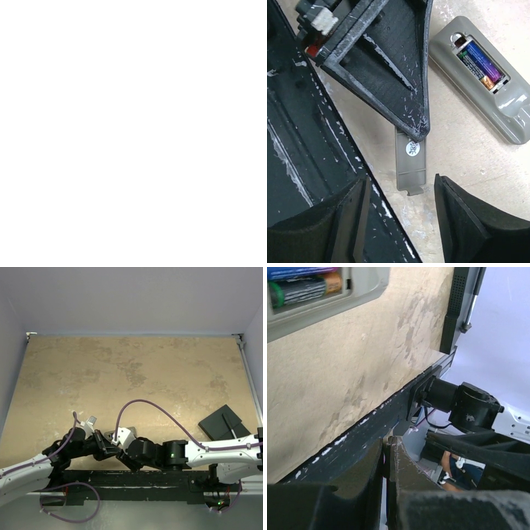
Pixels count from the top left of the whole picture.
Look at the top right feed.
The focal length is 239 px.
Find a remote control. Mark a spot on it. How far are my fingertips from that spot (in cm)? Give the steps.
Where the fingertips would meet: at (402, 176), depth ≈ 14.8 cm
Remote control: at (519, 112), depth ≈ 21.5 cm
Forward = object depth − fingertip depth = 21.5 − 14.8 = 6.7 cm
Right of the fingertips ≈ 10.6 cm
Down from the fingertips ≈ -4.6 cm
Distance = √(forward² + right² + down²) = √(6.7² + 10.6² + (-4.6)²) = 13.4 cm
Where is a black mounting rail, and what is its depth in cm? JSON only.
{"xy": [278, 142], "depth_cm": 23.1}
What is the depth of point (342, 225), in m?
0.081
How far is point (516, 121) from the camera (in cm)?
21.5
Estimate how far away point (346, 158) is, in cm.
23.5
